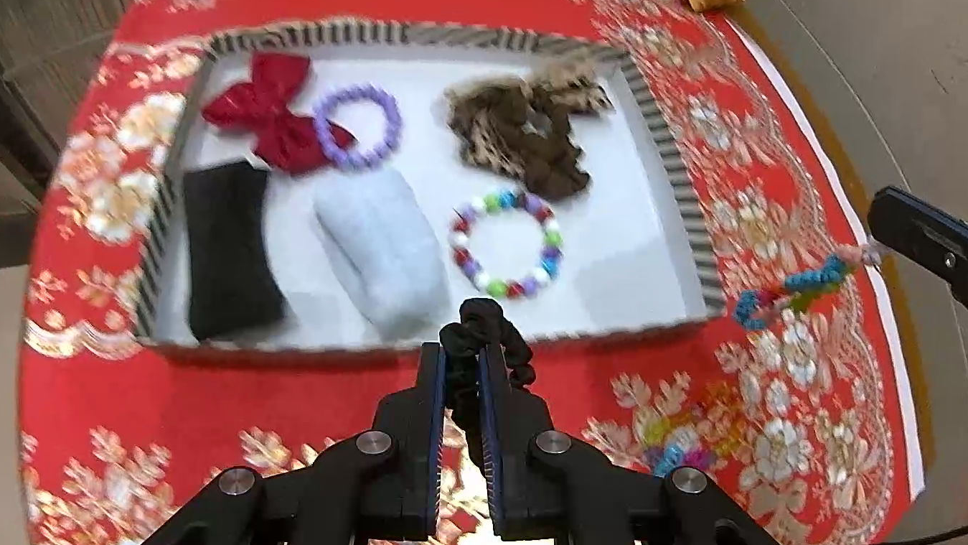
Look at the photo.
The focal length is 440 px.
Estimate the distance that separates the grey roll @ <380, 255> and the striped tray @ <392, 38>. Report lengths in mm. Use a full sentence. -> A string stretched from the grey roll @ <380, 255> to the striped tray @ <392, 38> would measure 180 mm.
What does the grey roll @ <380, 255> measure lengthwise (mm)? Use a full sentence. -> Tip to tip, the grey roll @ <380, 255> measures about 92 mm.
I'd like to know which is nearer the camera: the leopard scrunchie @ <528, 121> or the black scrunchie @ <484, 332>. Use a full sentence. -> Between the leopard scrunchie @ <528, 121> and the black scrunchie @ <484, 332>, the one closer to the camera is the black scrunchie.
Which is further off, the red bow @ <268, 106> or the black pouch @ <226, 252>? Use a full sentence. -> Of the red bow @ <268, 106> and the black pouch @ <226, 252>, the more distant from the viewpoint is the red bow.
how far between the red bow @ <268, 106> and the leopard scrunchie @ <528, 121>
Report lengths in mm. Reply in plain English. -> Straight-line distance, the red bow @ <268, 106> to the leopard scrunchie @ <528, 121>: 173 mm.
